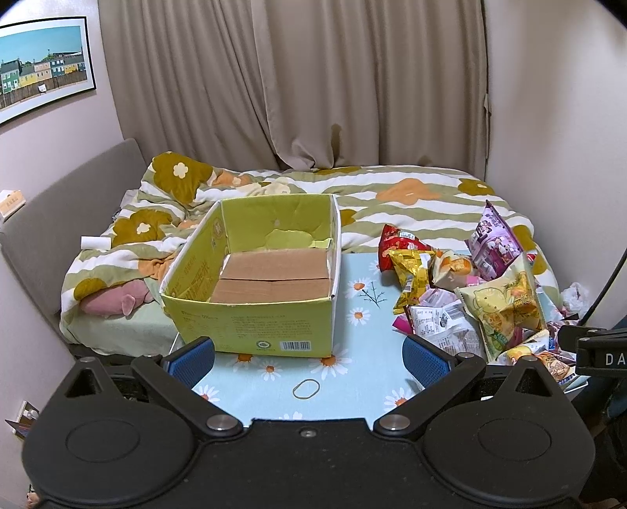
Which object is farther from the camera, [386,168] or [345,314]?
[386,168]

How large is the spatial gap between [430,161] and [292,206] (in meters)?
1.27

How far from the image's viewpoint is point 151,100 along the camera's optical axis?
52.15 inches

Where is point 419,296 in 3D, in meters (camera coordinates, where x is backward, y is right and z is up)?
(-0.454, 0.181, -0.038)

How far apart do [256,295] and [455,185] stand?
1.14 meters

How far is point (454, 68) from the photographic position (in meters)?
1.14

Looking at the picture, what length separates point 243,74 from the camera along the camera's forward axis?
124.4 cm

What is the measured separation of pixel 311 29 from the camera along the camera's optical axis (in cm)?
107.8

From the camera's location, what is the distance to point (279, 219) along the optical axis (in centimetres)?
61.5

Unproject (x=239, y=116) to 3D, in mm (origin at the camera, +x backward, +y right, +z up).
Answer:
(-1420, -383, 862)

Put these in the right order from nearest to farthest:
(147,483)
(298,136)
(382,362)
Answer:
(147,483) < (382,362) < (298,136)

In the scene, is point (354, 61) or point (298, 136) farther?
point (298, 136)

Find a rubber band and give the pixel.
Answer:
(307, 389)

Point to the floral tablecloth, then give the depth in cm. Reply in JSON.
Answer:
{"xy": [364, 371], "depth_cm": 40.0}

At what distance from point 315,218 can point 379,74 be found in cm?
122.0

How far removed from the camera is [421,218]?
1044mm

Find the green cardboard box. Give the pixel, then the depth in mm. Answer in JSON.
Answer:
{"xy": [255, 317], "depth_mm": 366}

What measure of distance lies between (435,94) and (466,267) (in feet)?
4.30

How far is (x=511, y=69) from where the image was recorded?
35.23 inches

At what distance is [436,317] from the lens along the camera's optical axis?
14.77 inches
